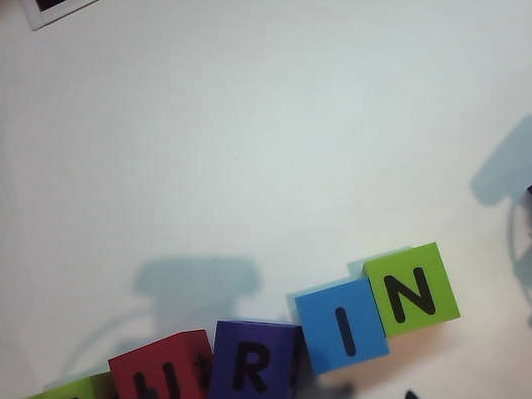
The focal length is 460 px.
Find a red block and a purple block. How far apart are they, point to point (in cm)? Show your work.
Red block: pixel (172, 365), depth ~ 27.2 cm
Purple block: pixel (255, 354), depth ~ 29.0 cm
Difference in the image plane ~ 4.7 cm
Depth difference = 29.0 - 27.2 = 1.8 cm
Total distance = sqrt(difference in the image plane**2 + depth difference**2) = sqrt(4.7**2 + 1.8**2) = 5.0 cm
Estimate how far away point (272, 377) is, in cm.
28.6
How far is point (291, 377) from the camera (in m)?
0.291
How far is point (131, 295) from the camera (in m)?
0.355
